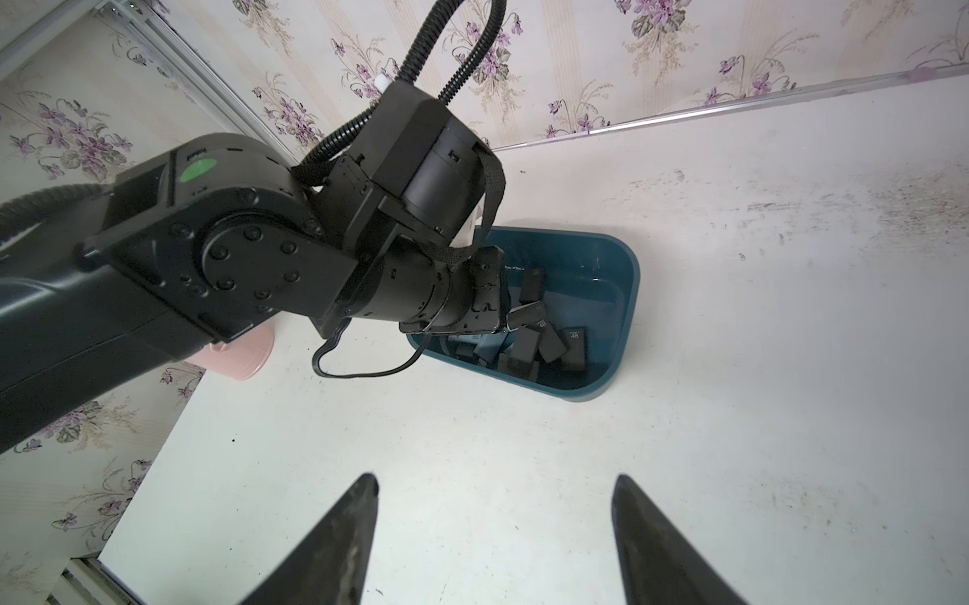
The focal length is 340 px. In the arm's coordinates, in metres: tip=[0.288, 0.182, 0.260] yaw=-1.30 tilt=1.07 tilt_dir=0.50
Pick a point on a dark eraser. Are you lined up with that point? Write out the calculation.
Dark eraser: at (523, 316)
Where the gripper would land if it went straight down: (598, 519)
Offset right in the image ≈ -0.048 m
Offset up in the image ≈ 0.177 m
Image right, in the arm's axes = (cos(yaw), sin(yaw)) = (cos(-1.30), sin(-1.30)) = (0.267, -0.964)
Image up, in the arm's axes = (-sin(yaw), cos(yaw)) = (0.964, 0.267)
Move = offset right × image right + offset up × image up = -0.048 × (0.267, -0.964) + 0.177 × (0.964, 0.267) = (0.158, 0.094) m
Target = tip + move = (0.288, 0.182) + (0.158, 0.094) = (0.446, 0.276) m
Length of the move = √(0.158² + 0.094²) = 0.184 m
Lined up (within 0.02 m)? 0.184 ≥ 0.02, so no
